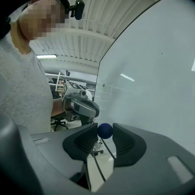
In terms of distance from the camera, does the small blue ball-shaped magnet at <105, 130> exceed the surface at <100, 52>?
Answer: no
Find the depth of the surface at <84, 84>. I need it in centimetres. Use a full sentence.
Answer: Relative to the camera, the surface at <84, 84> sits at a depth of 309 centimetres.
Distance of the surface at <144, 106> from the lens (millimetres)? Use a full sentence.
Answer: Along the camera's viewing axis, the surface at <144, 106> is 143 millimetres out.
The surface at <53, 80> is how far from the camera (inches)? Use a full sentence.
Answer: Seen from the camera, the surface at <53, 80> lies at a depth of 115 inches.
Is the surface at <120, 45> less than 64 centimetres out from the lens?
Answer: yes
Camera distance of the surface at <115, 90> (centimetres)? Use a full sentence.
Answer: The distance from the camera to the surface at <115, 90> is 32 centimetres.
